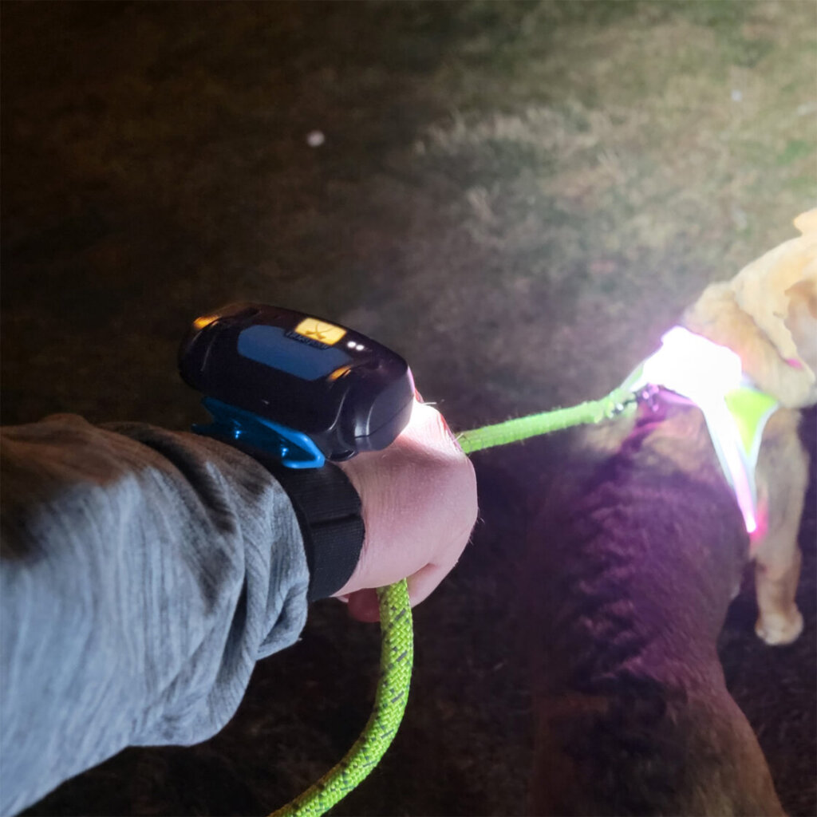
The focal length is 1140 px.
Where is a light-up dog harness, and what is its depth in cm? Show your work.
Pixel: (716, 404)
Opposite edges: (670, 329), (756, 529)
Apparent size = √((756 − 670)² + (529 − 329)²) = 218 px
Physical size ≈ 25.4 cm
Distance from the camera = focal length × physical size / apparent size = 1140 × 25.4 / 218 = 132.8 cm
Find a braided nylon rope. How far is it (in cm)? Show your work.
Pixel: (546, 422)
Opposite edges: (460, 445), (632, 400)
Apparent size = √((632 − 460)² + (445 − 400)²) = 178 px
Physical size ≈ 19.1 cm
Distance from the camera = focal length × physical size / apparent size = 1140 × 19.1 / 178 = 122.3 cm
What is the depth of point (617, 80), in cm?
178.3
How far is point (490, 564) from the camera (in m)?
1.50
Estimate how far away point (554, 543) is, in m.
1.35
